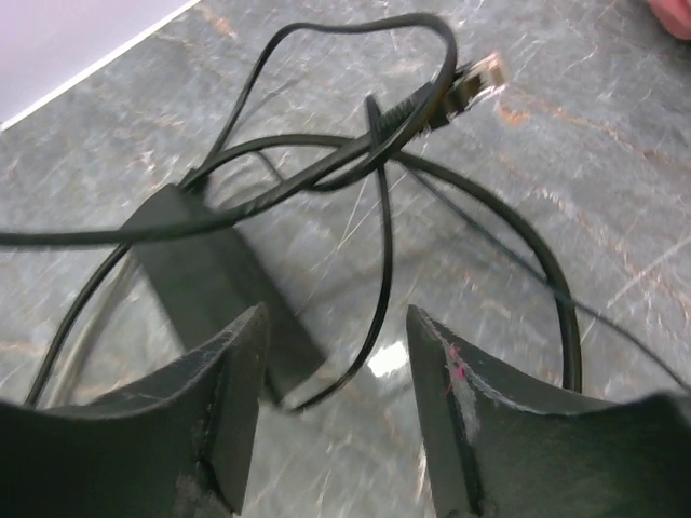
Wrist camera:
I'm wondering how far the black adapter located at 209,282 is from point 219,404.
(A) 23 centimetres
(B) 13 centimetres
=> B
what depth is the black adapter located at 209,282 at
(A) 11 centimetres
(B) 22 centimetres
(C) 43 centimetres
=> B
camera to point 594,126 longer than camera to point 77,341?
(A) Yes
(B) No
=> B
What's farther from the viewpoint: point 412,50 or point 358,447?
(A) point 358,447
(B) point 412,50
=> B
which of point 275,182 and point 382,149 does the camera see from farther away
(A) point 382,149
(B) point 275,182
=> B
So how far is point 275,182 from point 77,341?
(A) 8 centimetres
(B) 16 centimetres
=> B
